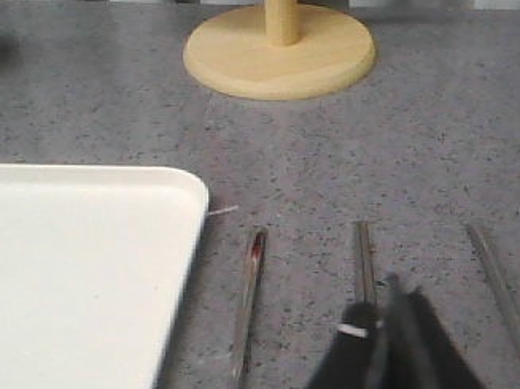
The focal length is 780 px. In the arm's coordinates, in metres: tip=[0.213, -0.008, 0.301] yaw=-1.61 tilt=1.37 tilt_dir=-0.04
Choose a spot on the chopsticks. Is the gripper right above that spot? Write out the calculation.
Chopsticks: at (363, 256)
Spot straight below the gripper: below the picture
Offset right in the picture ≈ -0.019 m
Offset up in the picture ≈ 0.245 m
Picture right, in the arm's axes = (cos(yaw), sin(yaw)) = (cos(-1.61), sin(-1.61)) = (-0.039, -0.999)
Picture up, in the arm's axes = (-sin(yaw), cos(yaw)) = (0.999, -0.039)
Move = offset right · picture right + offset up · picture up = -0.019 · (-0.039, -0.999) + 0.245 · (0.999, -0.039) = (0.245, 0.009) m
Target = tip + move = (0.213, -0.008) + (0.245, 0.009) = (0.458, 0.001) m
Length of the move = √(0.245² + 0.009²) = 0.245 m
Lined up (within 0.02 m)? 0.245 ≥ 0.02, so no
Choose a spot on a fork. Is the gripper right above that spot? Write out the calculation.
Fork: at (244, 321)
Spot straight below the gripper: below the picture
Offset right in the picture ≈ -0.076 m
Offset up in the picture ≈ 0.196 m
Picture right, in the arm's axes = (cos(yaw), sin(yaw)) = (cos(-1.61), sin(-1.61)) = (-0.039, -0.999)
Picture up, in the arm's axes = (-sin(yaw), cos(yaw)) = (0.999, -0.039)
Move = offset right · picture right + offset up · picture up = -0.076 · (-0.039, -0.999) + 0.196 · (0.999, -0.039) = (0.199, 0.068) m
Target = tip + move = (0.213, -0.008) + (0.199, 0.068) = (0.412, 0.060) m
Length of the move = √(0.199² + 0.068²) = 0.210 m
Lined up (within 0.02 m)? 0.210 ≥ 0.02, so no
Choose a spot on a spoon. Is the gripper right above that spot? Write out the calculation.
Spoon: at (509, 321)
Spot straight below the gripper: below the picture
Offset right in the picture ≈ 0.054 m
Offset up in the picture ≈ 0.198 m
Picture right, in the arm's axes = (cos(yaw), sin(yaw)) = (cos(-1.61), sin(-1.61)) = (-0.039, -0.999)
Picture up, in the arm's axes = (-sin(yaw), cos(yaw)) = (0.999, -0.039)
Move = offset right · picture right + offset up · picture up = 0.054 · (-0.039, -0.999) + 0.198 · (0.999, -0.039) = (0.196, -0.062) m
Target = tip + move = (0.213, -0.008) + (0.196, -0.062) = (0.409, -0.070) m
Length of the move = √(0.196² + (-0.062)²) = 0.206 m
Lined up (within 0.02 m)? 0.206 ≥ 0.02, so no
